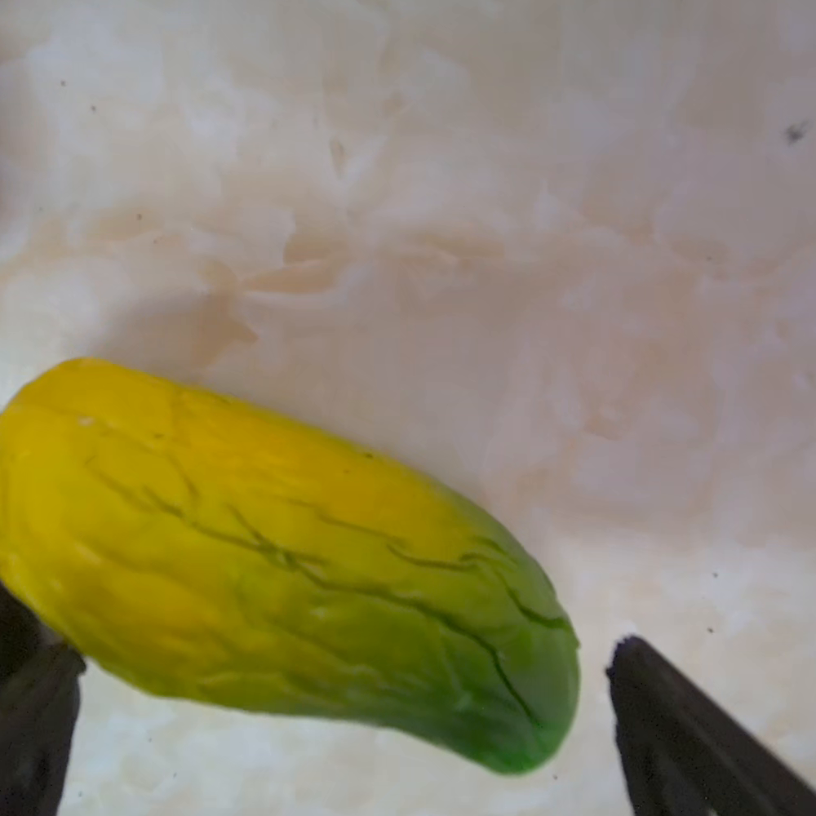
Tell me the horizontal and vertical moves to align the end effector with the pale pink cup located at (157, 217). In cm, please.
Not visible.
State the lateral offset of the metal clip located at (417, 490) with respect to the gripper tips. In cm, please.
No metal clip in this image.
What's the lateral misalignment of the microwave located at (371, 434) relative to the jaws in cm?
Not in view.
